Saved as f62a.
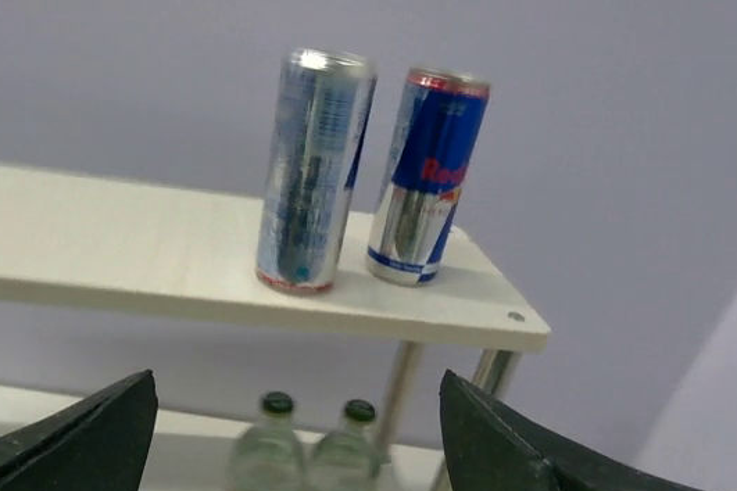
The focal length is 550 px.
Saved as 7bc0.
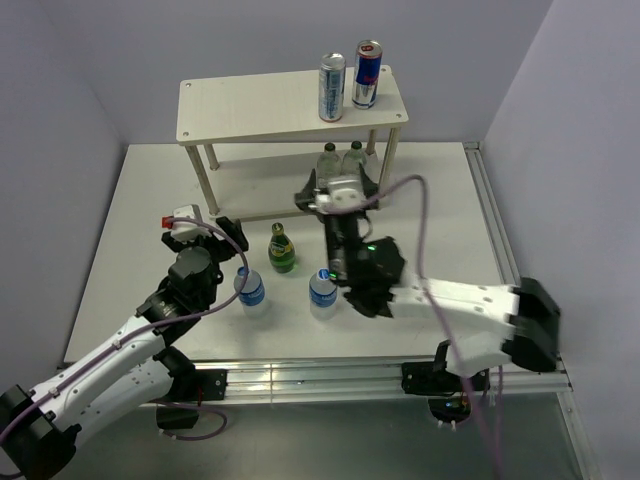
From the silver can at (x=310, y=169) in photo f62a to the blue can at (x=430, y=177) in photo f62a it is 8.7 centimetres.
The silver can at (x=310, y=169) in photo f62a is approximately 5.1 centimetres in width.
